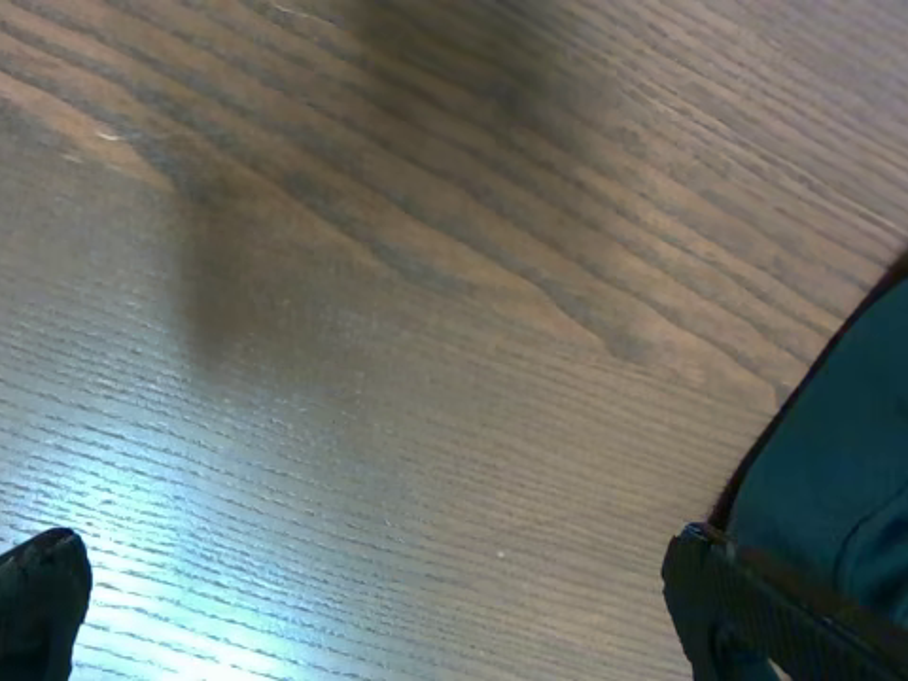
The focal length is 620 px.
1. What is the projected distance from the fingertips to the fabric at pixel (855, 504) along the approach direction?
Roughly 0.125 metres.
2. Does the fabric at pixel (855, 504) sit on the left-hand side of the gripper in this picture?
no
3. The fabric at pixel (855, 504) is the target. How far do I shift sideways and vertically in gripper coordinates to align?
Right: 0.197 metres / down: 0.097 metres.
